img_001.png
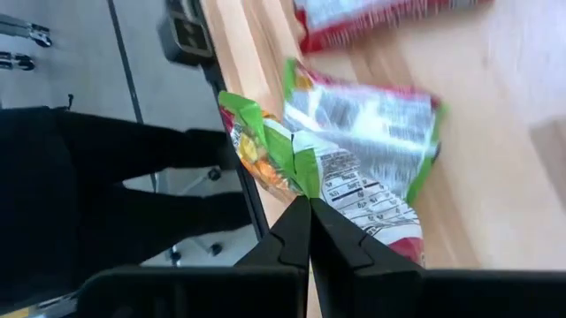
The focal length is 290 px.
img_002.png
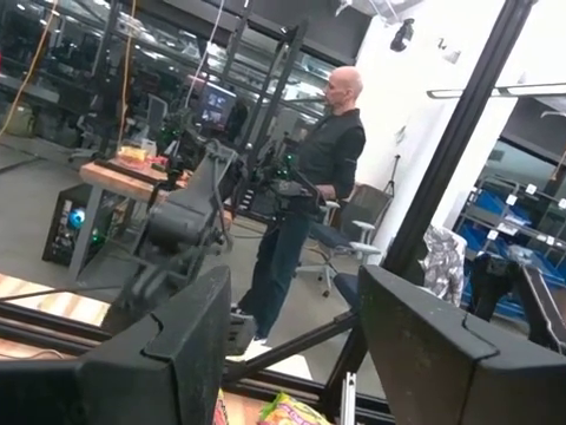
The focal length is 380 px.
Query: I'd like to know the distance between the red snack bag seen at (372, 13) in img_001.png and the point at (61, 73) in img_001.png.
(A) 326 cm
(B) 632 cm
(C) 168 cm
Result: A
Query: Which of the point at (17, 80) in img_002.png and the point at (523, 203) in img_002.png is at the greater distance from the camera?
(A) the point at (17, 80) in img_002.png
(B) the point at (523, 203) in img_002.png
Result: B
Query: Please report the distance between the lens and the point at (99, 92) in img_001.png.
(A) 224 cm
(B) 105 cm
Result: A
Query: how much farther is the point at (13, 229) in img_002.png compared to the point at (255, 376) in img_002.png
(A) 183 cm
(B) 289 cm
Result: A
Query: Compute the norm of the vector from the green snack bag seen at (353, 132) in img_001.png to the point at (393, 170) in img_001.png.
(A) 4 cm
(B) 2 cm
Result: A
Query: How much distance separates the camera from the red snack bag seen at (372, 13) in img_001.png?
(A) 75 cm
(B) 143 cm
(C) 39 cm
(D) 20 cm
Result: D
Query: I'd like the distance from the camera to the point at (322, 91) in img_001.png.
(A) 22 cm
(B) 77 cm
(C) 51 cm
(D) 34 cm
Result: A
